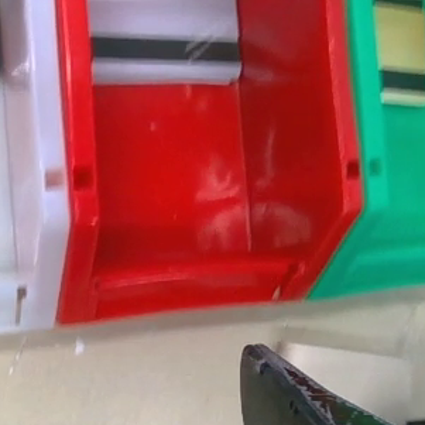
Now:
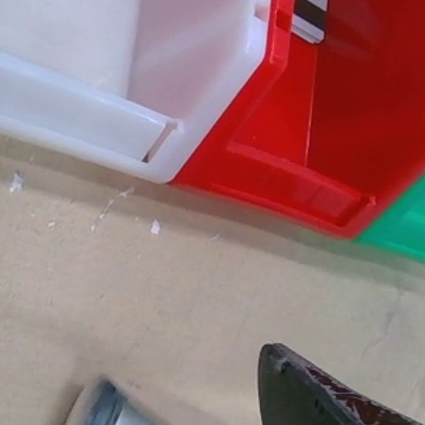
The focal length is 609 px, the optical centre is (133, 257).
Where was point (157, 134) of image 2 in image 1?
[14, 302]
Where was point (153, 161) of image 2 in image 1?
[23, 323]
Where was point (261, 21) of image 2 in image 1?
[58, 188]
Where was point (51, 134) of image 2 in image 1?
out of view
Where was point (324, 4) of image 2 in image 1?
[234, 34]
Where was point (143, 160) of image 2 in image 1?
[14, 323]
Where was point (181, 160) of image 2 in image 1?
[50, 313]
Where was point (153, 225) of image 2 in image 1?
[76, 344]
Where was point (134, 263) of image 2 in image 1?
[64, 387]
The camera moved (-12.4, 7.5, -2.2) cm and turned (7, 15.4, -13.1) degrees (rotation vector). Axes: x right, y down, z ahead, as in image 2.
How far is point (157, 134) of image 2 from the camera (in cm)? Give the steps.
Same point in image 1: (14, 302)
Lens distortion: small
Corrected for the turn = (14, 302) rotated by (-7, -15.4, 13.1) degrees = (-189, 334)
Shift in x = -189 - 157 = -346 px
Pixels from centre = -189 - 133 = -322 px
Depth = (focal length · move right - pixels from centre · move ahead) / shift = (609 · (-12.4) - (-322) · (-2.2)) / (-346) = (-7551.6 - 708.4) / (-346) = -8260 / (-346) = 23.9 cm
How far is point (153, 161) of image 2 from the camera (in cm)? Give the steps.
Same point in image 1: (23, 323)
Lens distortion: small
Corrected for the turn = (23, 323) rotated by (-7, -15.4, 13.1) degrees = (-185, 359)
Shift in x = -185 - 153 = -338 px
Pixels from centre = -185 - 133 = -318 px
Depth = (focal length · move right - pixels from centre · move ahead) / shift = (609 · (-12.4) - (-318) · (-2.2)) / (-338) = (-7551.6 - 699.6) / (-338) = -8251.2 / (-338) = 24.4 cm
